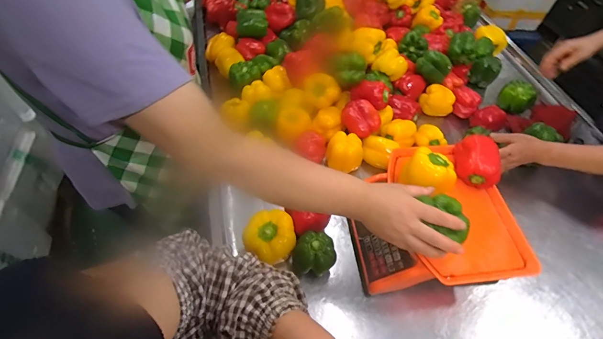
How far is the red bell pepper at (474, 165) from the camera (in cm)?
65.2
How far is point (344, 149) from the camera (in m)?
0.76
